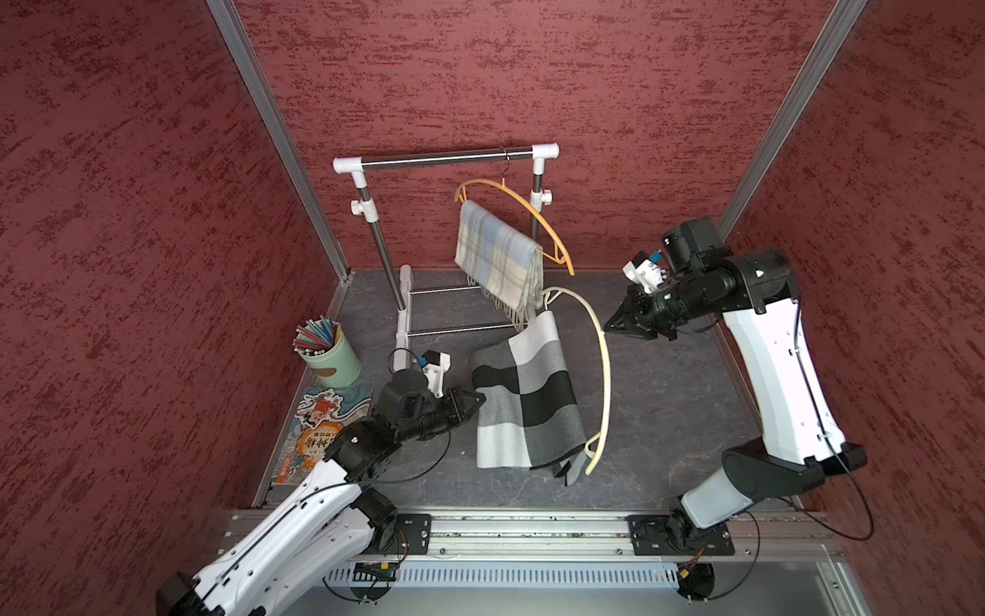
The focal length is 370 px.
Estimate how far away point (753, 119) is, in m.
0.890
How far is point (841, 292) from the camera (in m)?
0.742
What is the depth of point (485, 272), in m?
0.978
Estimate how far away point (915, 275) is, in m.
0.613
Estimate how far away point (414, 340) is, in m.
1.060
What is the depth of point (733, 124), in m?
0.900
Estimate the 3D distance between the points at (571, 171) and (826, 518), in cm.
97.0
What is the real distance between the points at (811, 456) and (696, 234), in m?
0.283
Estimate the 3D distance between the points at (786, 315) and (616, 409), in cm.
57.2
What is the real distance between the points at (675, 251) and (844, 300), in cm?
48.9
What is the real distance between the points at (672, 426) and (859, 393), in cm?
35.7
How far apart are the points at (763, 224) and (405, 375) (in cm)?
97.2
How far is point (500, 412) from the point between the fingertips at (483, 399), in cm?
4.3
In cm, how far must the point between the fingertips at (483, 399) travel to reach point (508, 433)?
8.1
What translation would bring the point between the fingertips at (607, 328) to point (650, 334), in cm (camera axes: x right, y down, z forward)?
4.8, 0.5, -6.9
